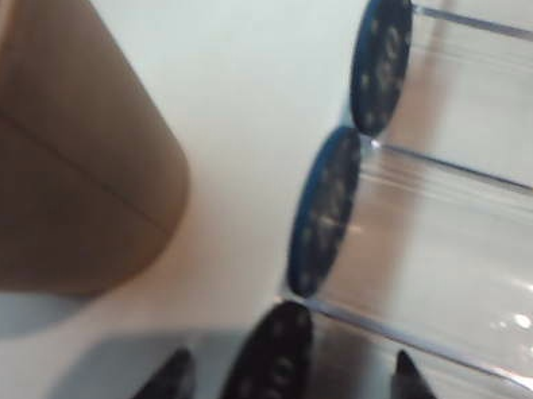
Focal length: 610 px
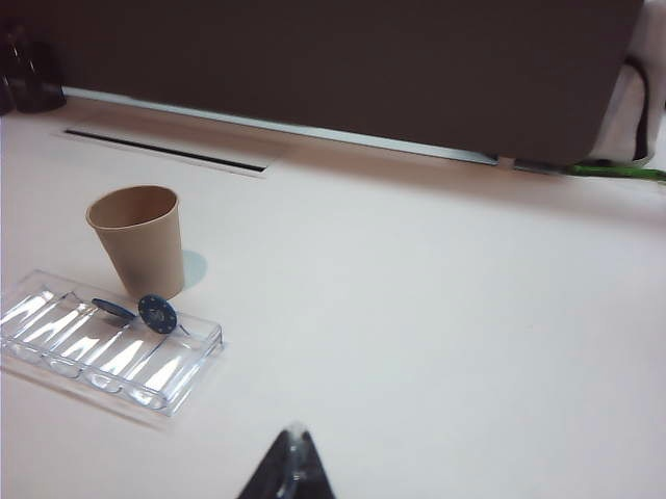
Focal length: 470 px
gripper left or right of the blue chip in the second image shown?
right
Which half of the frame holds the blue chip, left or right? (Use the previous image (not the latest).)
right
